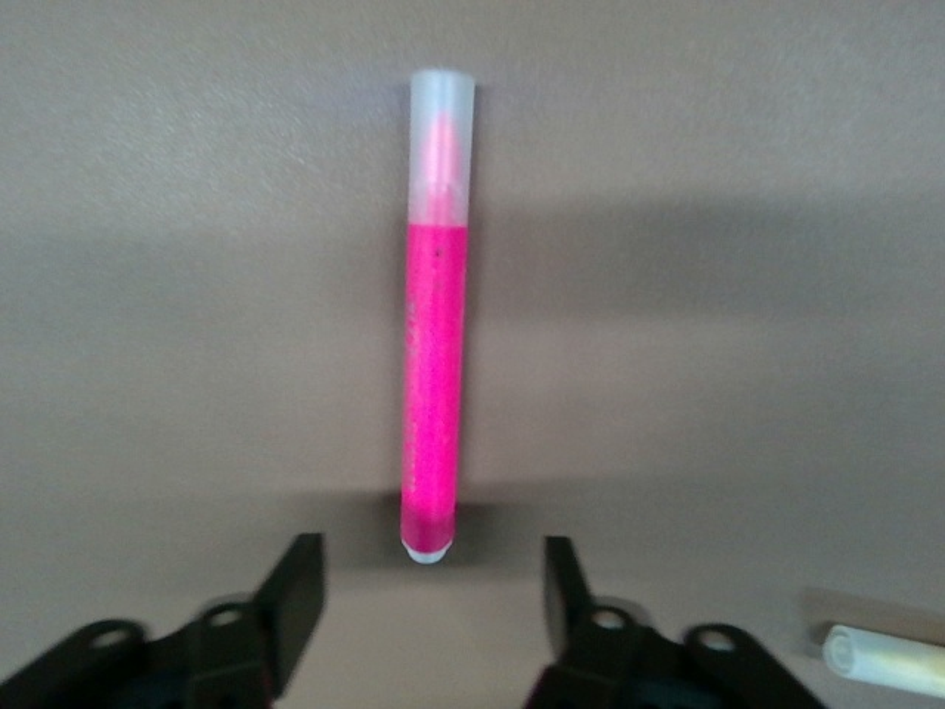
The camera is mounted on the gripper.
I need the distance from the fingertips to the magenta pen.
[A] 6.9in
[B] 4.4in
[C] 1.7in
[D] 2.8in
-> [D] 2.8in
